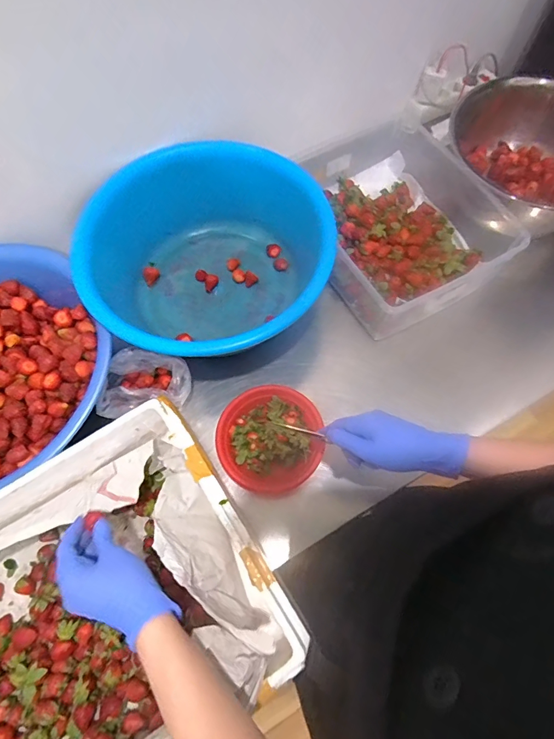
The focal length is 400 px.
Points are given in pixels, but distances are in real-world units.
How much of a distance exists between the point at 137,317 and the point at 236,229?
24.2 cm

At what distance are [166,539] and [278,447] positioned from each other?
0.688 feet

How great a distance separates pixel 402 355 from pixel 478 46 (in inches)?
28.94

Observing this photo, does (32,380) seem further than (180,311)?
No

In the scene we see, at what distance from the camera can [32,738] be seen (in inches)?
18.01

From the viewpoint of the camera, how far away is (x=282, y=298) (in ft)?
2.365

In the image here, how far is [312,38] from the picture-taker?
0.959 meters

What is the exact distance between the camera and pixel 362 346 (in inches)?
27.49

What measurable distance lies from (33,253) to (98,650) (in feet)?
1.902

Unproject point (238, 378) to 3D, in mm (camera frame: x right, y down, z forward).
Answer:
(-66, 15, 687)

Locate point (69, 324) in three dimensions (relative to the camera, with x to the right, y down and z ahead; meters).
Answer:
(-0.318, -0.068, 0.614)

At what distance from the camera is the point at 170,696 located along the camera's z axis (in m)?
0.334

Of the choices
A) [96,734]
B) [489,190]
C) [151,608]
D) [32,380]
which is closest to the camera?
[151,608]

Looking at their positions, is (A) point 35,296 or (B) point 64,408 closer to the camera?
(B) point 64,408

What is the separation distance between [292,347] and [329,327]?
0.246ft

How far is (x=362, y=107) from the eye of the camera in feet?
3.359

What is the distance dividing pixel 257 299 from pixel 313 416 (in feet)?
0.816

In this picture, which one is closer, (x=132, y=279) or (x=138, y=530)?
(x=138, y=530)

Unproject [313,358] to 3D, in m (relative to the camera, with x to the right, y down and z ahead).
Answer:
(0.065, -0.020, 0.706)

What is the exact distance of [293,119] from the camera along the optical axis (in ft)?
3.836

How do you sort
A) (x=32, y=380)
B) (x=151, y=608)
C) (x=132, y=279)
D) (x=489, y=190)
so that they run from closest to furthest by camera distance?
(x=151, y=608)
(x=32, y=380)
(x=489, y=190)
(x=132, y=279)

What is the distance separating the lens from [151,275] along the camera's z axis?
731 millimetres

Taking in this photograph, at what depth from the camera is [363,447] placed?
0.448m
